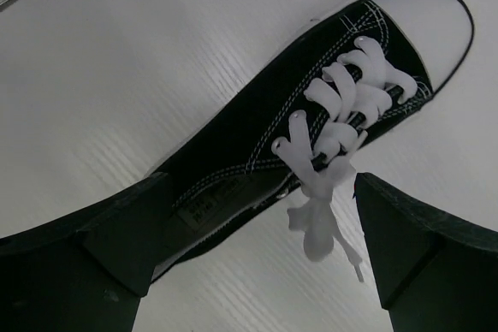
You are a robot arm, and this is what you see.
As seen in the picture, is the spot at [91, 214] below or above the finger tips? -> below
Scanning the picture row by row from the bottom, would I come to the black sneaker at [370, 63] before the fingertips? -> no
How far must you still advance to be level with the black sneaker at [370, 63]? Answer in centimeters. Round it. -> 6
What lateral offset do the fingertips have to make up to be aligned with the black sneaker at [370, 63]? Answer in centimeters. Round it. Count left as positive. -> -6
